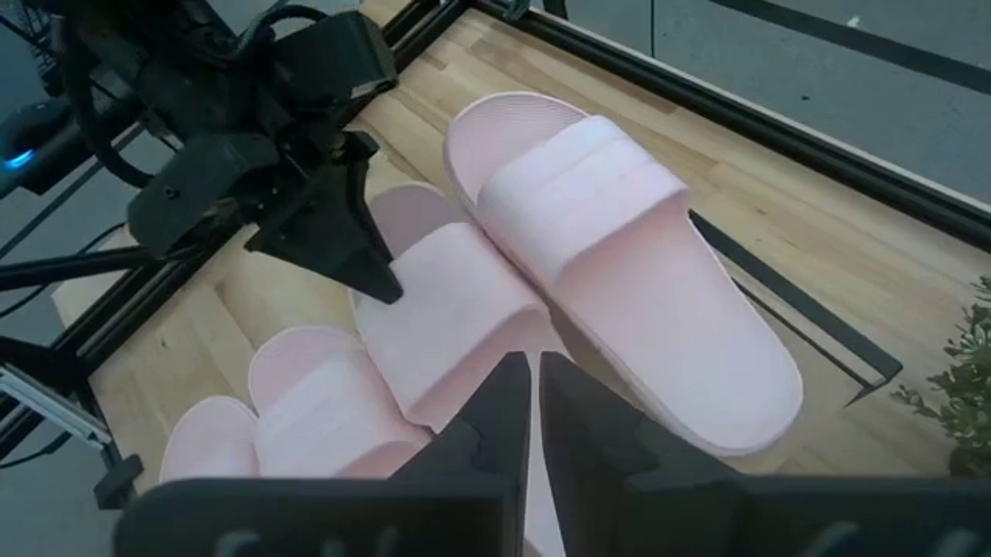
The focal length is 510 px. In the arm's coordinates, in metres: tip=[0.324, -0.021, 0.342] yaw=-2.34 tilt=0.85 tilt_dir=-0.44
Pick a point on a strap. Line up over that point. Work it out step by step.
Strap: at (431, 308)
Where the gripper would land: (659, 474)
Offset right in the image: about -0.094 m
Offset up in the image: about 0.072 m
Image right, in the arm's axes = (cos(yaw), sin(yaw)) = (cos(-2.34), sin(-2.34)) = (-0.696, -0.718)
Image up, in the arm's axes = (-sin(yaw), cos(yaw)) = (0.718, -0.696)
Move = offset right * image right + offset up * image up = -0.094 * (-0.696, -0.718) + 0.072 * (0.718, -0.696) = (0.117, 0.017) m
Goal = tip + move = (0.324, -0.021) + (0.117, 0.017) = (0.441, -0.004) m
Distance to move = sqrt(0.117^2 + 0.017^2) = 0.118 m
Already lined up (within 0.02 m)? 0.118 >= 0.02, so no
